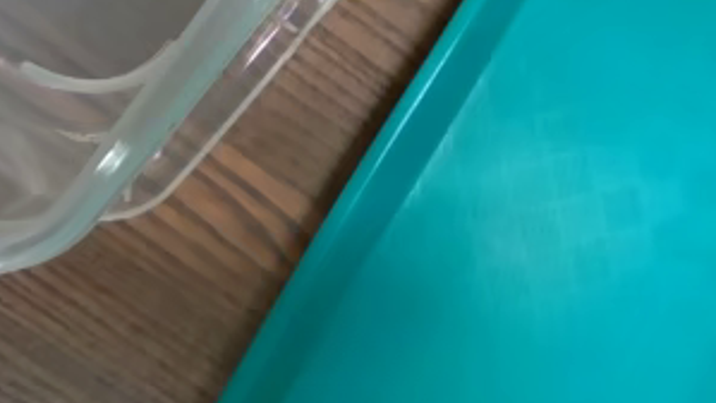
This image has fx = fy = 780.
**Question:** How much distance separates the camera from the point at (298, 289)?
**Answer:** 20.7cm

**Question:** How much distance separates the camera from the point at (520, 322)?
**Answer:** 22.0cm

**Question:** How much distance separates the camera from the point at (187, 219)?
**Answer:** 21.6cm

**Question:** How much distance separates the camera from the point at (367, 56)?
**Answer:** 21.6cm

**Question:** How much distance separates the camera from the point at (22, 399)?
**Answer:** 21.7cm

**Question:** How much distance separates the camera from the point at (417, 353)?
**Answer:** 21.9cm

